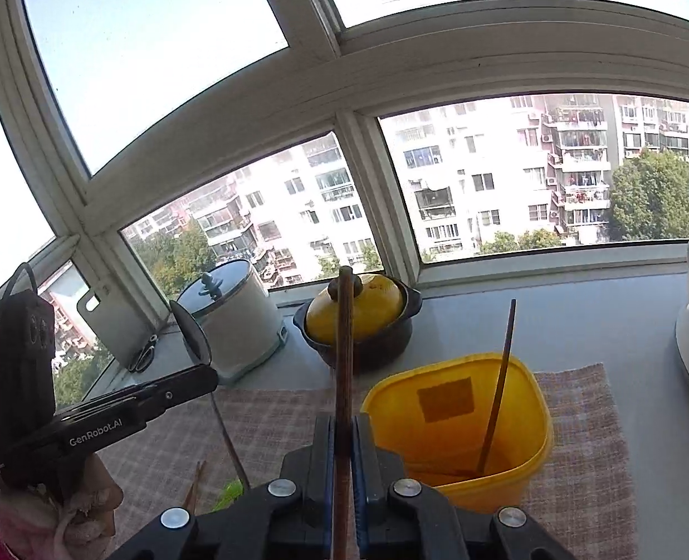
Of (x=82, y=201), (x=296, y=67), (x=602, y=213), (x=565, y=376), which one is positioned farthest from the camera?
(x=82, y=201)

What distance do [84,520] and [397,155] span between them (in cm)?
59.0

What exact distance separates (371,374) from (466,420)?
0.659 feet

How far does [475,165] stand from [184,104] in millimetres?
503

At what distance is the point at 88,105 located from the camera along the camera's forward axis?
53.3cm

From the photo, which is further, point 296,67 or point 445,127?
point 445,127

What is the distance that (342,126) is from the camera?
1.569 ft

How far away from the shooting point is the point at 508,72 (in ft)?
1.174

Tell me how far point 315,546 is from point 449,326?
491 millimetres

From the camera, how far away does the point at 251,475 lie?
0.392 m

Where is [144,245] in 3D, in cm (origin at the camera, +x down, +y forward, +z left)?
(-10.7, 78.4, 51.6)

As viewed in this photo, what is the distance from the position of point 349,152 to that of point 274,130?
121mm

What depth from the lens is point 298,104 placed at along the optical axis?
458 mm

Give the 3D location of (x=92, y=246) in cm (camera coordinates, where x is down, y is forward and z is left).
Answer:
(-11.5, 72.4, 65.6)

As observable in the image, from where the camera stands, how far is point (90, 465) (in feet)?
0.461

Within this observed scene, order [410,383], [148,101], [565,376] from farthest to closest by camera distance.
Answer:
[148,101]
[565,376]
[410,383]

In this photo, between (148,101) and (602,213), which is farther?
(148,101)

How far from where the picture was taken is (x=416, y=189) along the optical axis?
55.9 centimetres

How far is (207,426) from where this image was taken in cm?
49.8

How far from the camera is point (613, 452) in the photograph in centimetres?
24.6

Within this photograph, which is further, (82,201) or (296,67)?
(82,201)

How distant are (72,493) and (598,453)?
464 millimetres

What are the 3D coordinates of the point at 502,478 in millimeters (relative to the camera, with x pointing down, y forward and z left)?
(122, 174, -103)
